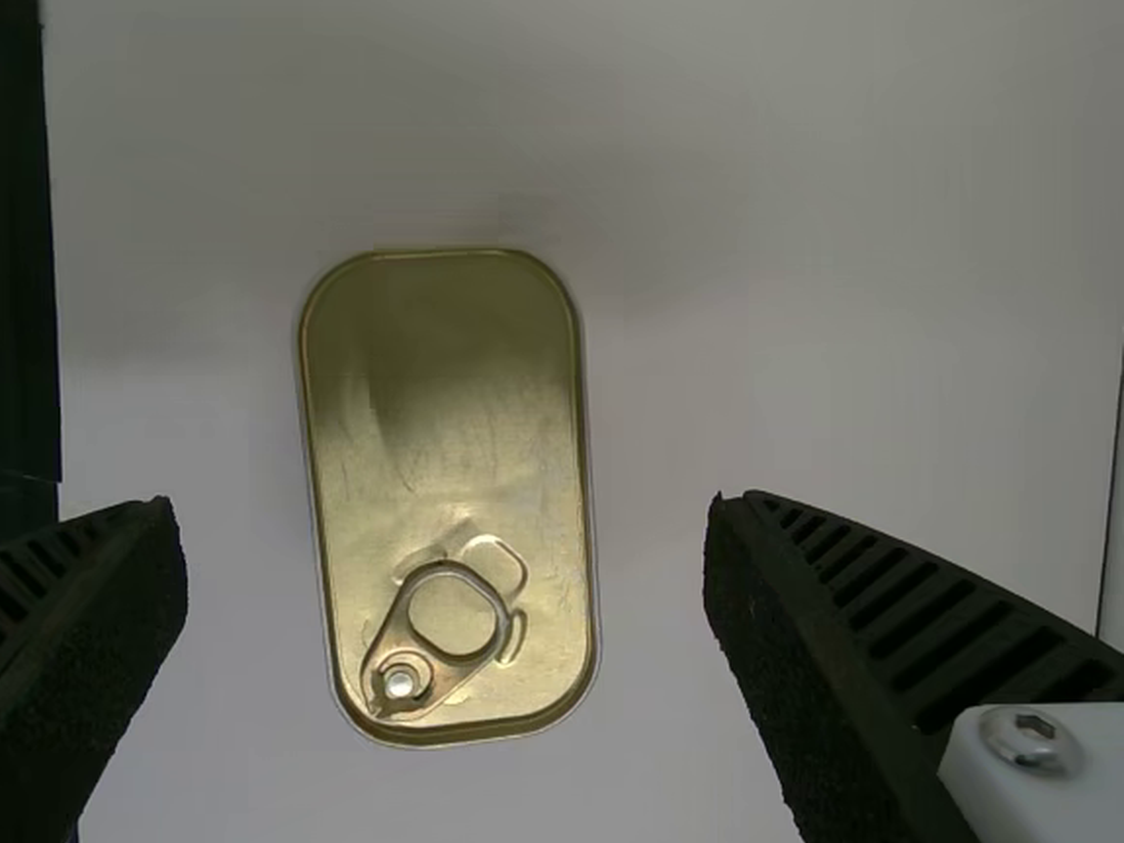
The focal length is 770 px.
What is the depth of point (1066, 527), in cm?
23.3
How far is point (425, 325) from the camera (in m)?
0.146
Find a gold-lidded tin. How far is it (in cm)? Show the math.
Pixel: (440, 356)
Endpoints: (434, 251), (461, 740)
Size in the image = √((461 - 434)² + (740 - 251)²) = 490 px
Actual size ≈ 9.7 cm
Depth = focal length × actual size / size in the image = 770 × 9.7 / 490 = 15.2 cm
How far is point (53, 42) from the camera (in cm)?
17.4
